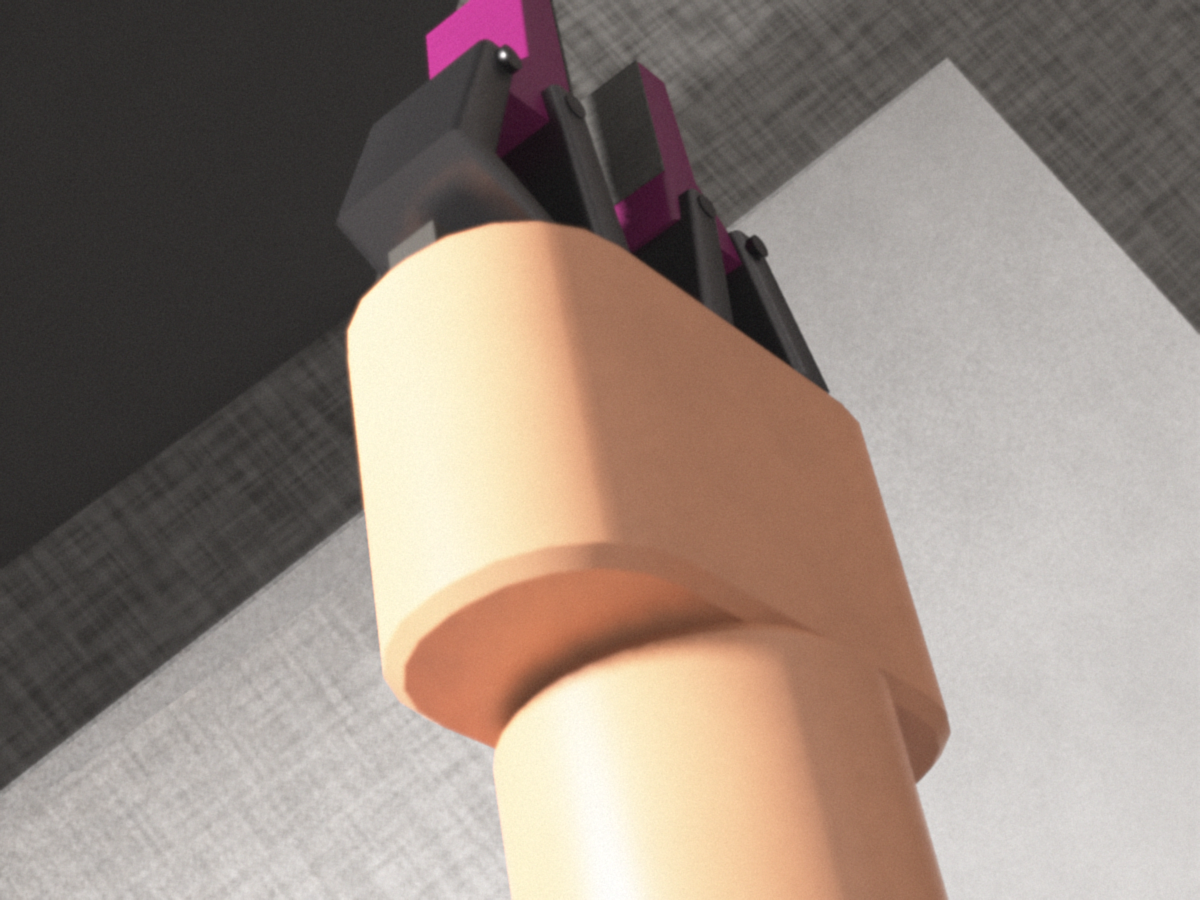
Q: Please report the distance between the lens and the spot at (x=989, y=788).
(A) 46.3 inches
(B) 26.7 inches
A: B
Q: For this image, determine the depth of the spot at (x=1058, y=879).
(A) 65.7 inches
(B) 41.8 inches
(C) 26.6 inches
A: C
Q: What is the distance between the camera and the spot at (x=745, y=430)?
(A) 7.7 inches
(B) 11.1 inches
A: B
